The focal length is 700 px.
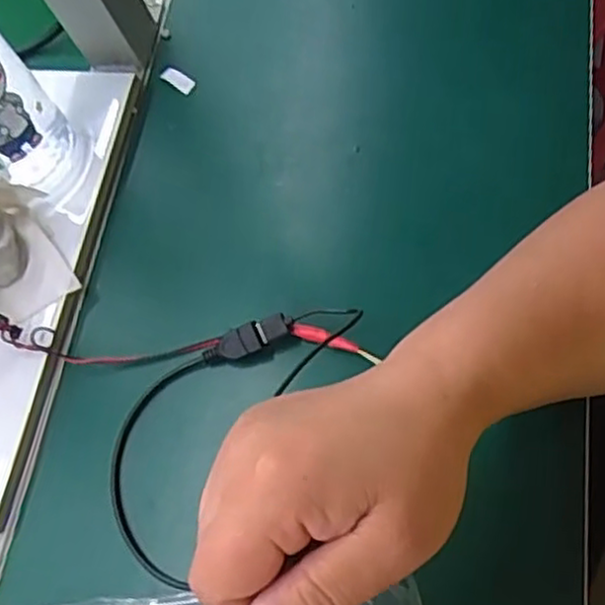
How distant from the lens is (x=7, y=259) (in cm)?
43.8

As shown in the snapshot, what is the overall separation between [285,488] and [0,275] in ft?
0.924

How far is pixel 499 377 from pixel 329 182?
0.222 meters

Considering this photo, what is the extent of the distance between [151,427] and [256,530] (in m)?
0.185

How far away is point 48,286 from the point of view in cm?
43.8

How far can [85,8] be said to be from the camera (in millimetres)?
469

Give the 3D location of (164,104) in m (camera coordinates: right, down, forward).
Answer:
(-0.089, -0.131, 0.497)

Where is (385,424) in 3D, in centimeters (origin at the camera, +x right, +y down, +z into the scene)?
(2.9, 4.3, 24.2)

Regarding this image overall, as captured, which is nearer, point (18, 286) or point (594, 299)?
point (594, 299)

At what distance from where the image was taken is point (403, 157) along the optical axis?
46.0cm

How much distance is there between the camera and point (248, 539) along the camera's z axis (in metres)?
0.223

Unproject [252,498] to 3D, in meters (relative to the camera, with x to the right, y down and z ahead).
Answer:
(-0.016, 0.063, 0.226)

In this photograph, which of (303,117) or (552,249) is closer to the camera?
(552,249)

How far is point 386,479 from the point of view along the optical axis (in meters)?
0.227

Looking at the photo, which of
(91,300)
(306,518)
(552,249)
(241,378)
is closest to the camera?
(306,518)

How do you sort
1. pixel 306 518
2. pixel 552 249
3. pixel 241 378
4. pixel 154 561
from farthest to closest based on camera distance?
pixel 241 378
pixel 154 561
pixel 552 249
pixel 306 518

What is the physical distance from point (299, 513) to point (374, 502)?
24 millimetres

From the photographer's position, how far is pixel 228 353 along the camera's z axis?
0.403 metres

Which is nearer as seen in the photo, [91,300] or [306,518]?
[306,518]

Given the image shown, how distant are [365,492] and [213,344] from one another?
0.199m

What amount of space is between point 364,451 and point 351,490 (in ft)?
0.046

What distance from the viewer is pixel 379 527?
0.730 ft

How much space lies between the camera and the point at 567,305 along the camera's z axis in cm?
28.7
